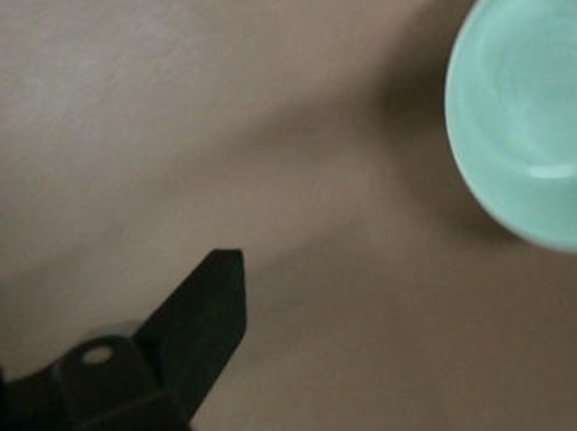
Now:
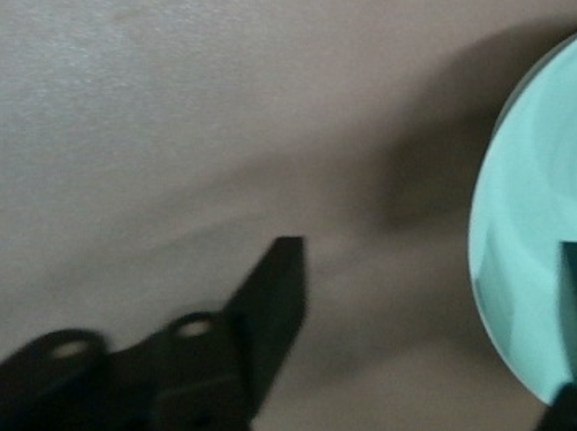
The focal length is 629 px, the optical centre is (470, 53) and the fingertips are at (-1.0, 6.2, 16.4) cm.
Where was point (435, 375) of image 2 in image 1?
[433, 247]
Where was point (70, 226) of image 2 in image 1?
[156, 151]
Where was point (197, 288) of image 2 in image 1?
[266, 193]
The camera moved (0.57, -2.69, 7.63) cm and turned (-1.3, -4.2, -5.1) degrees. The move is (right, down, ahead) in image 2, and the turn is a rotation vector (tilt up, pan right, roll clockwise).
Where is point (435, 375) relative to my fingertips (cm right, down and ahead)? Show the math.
In image 1: (433, 247)
Lens distortion: small
With the camera's turn undone = (433, 247) rotated by (1.3, 4.2, 5.1) degrees = (463, 229)
Shift in y = 229 - 375 = -146 px
Pixels from centre = 229 - 53 = 176 px
Depth = (focal length · move down - pixels from centre · move ahead) / shift = (629 · (-2.69) - 176 · 7.63) / (-146) = (-1692.01 - 1342.88) / (-146) = -3034.89 / (-146) = 20.8 cm
Right of the camera = (x - centre x) · depth / focal length = (435 - 470) · 20.8 / 629 = -1.2 cm
Down from the camera = (y - centre y) · depth / focal length = (375 - 53) · 20.8 / 629 = 10.6 cm
From the fingertips = (right, down, depth) - fingertips = (-1.2, 10.6, 20.8) - (-1.0, 6.2, 16.4) = (-0.2, 4.4, 4.4) cm
Between the fingers? no
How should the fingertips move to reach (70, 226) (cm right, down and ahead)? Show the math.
In image 1: (156, 151)
Lens distortion: small
With the camera's turn undone = (156, 151) rotated by (1.3, 4.2, 5.1) degrees = (206, 108)
Shift in x = 206 - 70 = 136 px
Pixels from centre = 206 - 470 = -264 px
Depth = (focal length · move right - pixels from centre · move ahead) / shift = (629 · 0.57 - (-264) · 7.63) / 136 = (358.53 - (-2014.32)) / 136 = 2372.85 / 136 = 17.4 cm
Right of the camera ≈ -11.2 cm
Down from the camera ≈ 4.9 cm
From the fingertips = (right, down, depth) - fingertips = (-11.2, 4.9, 17.4) - (-1.0, 6.2, 16.4) = (-10.2, -1.3, 1.0) cm
Between the fingers? no
